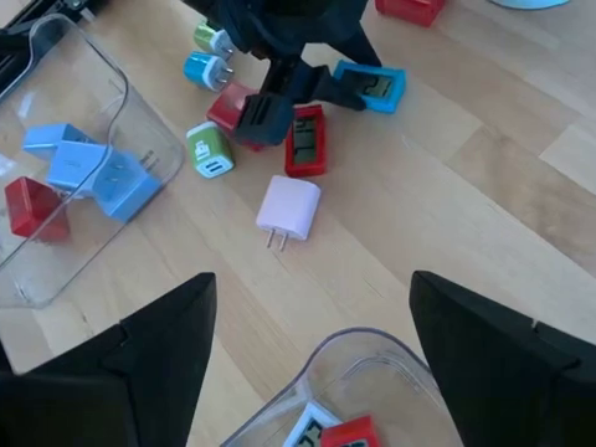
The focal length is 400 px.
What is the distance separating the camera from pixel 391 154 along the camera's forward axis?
34.6 cm

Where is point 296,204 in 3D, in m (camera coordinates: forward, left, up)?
(0.328, 0.002, 0.016)

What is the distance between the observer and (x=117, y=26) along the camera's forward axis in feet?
1.634

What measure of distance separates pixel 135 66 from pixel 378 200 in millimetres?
334

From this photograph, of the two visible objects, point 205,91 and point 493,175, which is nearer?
point 493,175

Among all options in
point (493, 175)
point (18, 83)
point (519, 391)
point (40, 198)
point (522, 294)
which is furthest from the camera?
point (18, 83)

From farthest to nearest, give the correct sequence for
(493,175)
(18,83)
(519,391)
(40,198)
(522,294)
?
1. (18,83)
2. (40,198)
3. (493,175)
4. (522,294)
5. (519,391)

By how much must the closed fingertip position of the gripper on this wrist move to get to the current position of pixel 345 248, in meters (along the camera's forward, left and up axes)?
(0.222, -0.033, -0.003)

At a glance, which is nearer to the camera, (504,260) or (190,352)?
(190,352)

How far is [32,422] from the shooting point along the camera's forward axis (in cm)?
3.8

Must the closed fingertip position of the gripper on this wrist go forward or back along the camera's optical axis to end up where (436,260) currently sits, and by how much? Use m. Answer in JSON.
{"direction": "forward", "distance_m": 0.200}

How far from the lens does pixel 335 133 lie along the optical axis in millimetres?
366

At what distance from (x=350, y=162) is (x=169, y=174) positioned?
18.2 cm

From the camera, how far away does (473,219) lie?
0.312m

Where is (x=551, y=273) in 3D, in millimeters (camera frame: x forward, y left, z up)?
(287, -177, -35)

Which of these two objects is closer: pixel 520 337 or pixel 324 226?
pixel 520 337

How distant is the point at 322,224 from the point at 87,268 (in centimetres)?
24.3

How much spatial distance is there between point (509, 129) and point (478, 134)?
2.3 centimetres

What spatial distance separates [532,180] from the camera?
0.309 meters

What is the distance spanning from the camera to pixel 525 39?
13.56 inches

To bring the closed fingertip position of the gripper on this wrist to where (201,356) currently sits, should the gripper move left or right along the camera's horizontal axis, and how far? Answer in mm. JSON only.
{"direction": "left", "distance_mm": 28}

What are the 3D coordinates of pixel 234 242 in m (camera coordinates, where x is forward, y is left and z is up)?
(0.361, 0.058, -0.017)

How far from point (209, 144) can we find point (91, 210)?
122mm

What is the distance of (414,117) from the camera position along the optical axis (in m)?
0.350

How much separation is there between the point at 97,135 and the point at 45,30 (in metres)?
0.195

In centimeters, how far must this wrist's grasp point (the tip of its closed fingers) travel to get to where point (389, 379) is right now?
21.6

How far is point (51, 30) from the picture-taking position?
0.514m
